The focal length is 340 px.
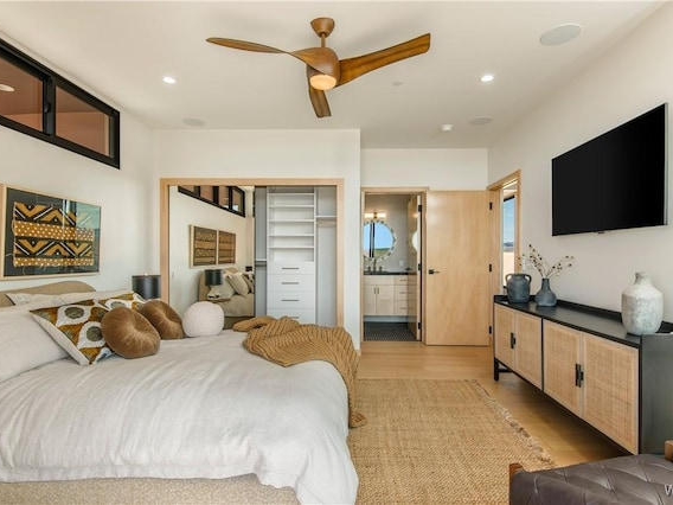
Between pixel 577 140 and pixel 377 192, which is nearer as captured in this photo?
pixel 577 140

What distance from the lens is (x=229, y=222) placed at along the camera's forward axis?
236 inches

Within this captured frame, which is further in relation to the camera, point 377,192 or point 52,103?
point 377,192

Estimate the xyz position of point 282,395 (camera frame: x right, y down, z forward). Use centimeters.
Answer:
(-23, 63, 151)

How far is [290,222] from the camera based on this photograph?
16.1ft

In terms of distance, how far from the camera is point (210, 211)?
536cm

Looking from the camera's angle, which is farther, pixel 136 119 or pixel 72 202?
pixel 136 119

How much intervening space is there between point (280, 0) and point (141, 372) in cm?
218

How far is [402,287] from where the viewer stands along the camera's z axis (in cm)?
616

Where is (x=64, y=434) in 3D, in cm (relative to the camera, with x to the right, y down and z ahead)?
(-112, 75, 146)

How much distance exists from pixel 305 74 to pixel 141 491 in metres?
2.88

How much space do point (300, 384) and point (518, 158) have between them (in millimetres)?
3558

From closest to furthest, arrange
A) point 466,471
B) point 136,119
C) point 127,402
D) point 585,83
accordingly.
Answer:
point 127,402 → point 466,471 → point 585,83 → point 136,119

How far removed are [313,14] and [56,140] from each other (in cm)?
230

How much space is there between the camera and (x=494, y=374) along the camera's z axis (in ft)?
10.9

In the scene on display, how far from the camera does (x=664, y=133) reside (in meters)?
1.85

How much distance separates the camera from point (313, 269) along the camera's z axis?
4672 mm

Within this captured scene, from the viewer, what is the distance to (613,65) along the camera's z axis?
2341mm

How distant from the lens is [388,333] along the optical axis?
5.43 m

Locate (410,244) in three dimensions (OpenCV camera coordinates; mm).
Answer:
(1420, -147, 6385)

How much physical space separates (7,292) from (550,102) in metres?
4.59

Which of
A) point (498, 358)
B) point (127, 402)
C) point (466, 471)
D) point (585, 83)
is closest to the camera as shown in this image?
point (127, 402)

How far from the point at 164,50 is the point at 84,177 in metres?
1.40
